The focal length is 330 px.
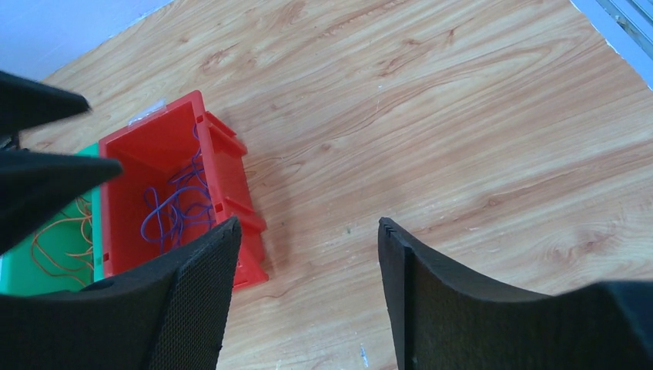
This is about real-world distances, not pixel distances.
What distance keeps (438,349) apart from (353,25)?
14.49 inches

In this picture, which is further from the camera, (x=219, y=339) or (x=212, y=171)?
(x=212, y=171)

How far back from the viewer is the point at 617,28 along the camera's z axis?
0.296m

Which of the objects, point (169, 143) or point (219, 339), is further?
point (169, 143)

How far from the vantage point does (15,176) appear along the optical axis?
15.4 cm

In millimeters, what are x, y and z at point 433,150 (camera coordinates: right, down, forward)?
(100, -29, 301)

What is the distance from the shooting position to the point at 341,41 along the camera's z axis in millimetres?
370

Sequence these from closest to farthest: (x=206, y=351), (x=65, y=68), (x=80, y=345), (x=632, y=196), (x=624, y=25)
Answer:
(x=80, y=345), (x=206, y=351), (x=632, y=196), (x=624, y=25), (x=65, y=68)

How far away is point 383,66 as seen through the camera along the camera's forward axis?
344 millimetres

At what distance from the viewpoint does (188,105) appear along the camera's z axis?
31.0cm

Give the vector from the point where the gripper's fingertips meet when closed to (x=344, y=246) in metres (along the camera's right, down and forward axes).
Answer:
(0.025, 0.037, 0.151)

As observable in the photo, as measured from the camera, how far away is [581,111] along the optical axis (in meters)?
0.272

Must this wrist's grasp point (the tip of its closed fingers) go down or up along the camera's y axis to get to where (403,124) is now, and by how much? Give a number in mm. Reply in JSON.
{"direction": "up", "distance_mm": 76}

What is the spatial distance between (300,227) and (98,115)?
35.8 cm

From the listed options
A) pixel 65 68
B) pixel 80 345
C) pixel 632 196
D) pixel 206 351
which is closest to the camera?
pixel 80 345

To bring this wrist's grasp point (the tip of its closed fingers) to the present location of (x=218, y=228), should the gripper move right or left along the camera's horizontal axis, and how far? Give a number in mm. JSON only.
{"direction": "left", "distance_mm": 34}

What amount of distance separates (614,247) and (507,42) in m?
0.197

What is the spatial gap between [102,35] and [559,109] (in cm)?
60.9

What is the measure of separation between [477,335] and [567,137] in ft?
0.929

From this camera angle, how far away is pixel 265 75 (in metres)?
0.390

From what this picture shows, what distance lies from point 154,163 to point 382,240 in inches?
12.54

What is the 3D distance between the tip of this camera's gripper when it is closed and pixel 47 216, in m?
0.153

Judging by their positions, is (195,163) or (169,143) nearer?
(169,143)

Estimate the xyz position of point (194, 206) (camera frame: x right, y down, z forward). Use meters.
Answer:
(-0.141, 0.025, 0.361)

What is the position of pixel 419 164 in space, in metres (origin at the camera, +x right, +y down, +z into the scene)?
(0.087, -0.017, 0.301)

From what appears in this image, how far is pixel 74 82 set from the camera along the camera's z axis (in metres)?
0.507

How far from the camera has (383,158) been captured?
1.028 ft
